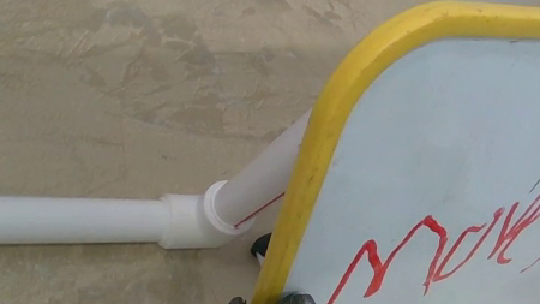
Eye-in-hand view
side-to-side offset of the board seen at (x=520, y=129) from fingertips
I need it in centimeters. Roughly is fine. right 7
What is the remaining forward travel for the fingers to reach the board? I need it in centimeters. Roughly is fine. 4
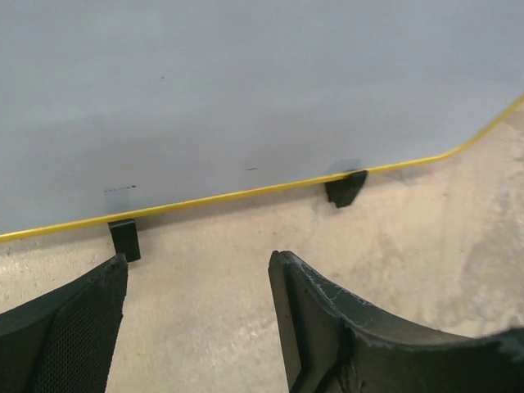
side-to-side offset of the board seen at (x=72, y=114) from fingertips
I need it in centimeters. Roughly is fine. left 5
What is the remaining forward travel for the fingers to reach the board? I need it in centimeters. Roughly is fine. 3
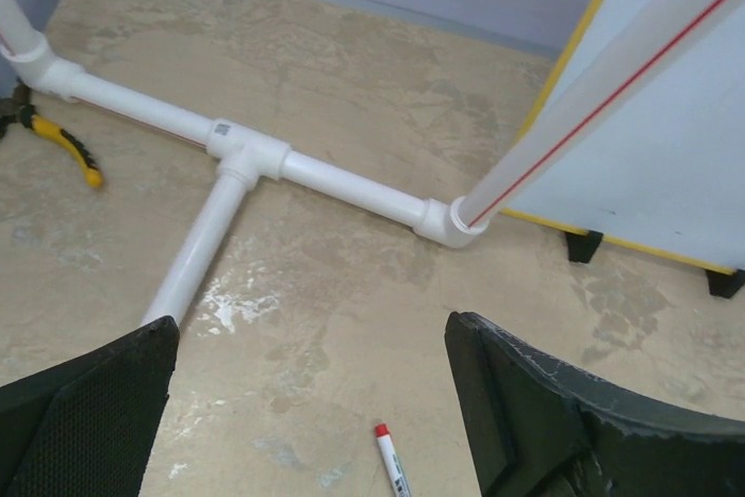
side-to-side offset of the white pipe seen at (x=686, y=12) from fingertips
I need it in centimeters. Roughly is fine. right 13
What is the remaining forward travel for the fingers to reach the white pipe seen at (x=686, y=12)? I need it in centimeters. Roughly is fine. 9
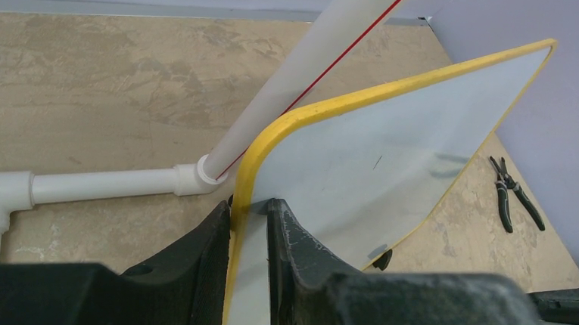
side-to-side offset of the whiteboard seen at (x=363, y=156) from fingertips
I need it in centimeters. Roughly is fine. right 6
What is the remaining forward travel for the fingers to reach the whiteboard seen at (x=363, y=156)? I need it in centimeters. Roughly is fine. 4
